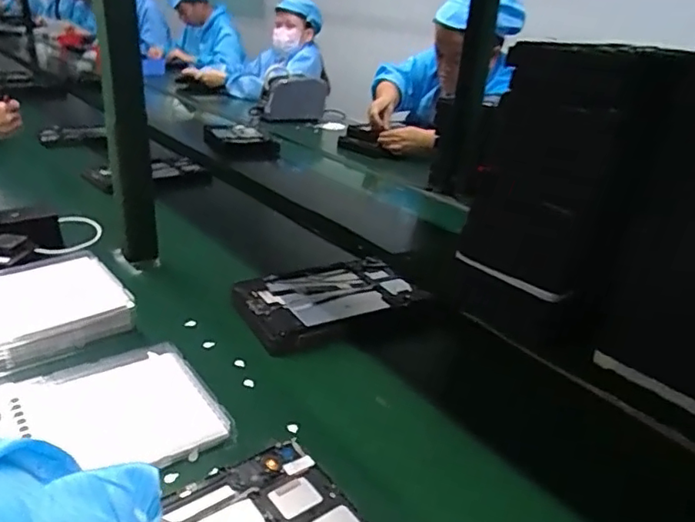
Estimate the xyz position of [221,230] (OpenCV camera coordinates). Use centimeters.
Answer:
(-26.1, -6.2, 117.8)

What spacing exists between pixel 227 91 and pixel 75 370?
6.399 feet

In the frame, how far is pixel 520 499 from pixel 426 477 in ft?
0.271

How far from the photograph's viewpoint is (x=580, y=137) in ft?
2.238

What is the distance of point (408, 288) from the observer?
805mm

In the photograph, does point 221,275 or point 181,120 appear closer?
point 221,275

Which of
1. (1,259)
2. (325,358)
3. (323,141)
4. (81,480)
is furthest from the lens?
(323,141)

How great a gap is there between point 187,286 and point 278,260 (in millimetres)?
299

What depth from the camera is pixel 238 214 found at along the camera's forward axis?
119.1cm

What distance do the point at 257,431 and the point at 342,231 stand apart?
525mm

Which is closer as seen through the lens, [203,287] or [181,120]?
[203,287]

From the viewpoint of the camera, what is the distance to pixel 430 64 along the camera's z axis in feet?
5.424

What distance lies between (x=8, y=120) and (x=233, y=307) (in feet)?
1.986

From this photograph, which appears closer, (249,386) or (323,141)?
(249,386)

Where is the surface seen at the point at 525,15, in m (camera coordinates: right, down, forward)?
(0.419, -0.577, 1.433)

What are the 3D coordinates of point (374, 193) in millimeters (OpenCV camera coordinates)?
(69, -174, 1526)

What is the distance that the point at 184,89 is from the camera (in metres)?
2.468

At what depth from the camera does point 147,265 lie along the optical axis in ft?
2.762

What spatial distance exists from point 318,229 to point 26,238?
0.477 m

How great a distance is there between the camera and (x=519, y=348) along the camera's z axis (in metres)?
0.714

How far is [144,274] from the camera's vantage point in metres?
0.831

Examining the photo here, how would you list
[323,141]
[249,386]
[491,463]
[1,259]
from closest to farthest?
[491,463], [249,386], [1,259], [323,141]

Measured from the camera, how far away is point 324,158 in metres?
1.641
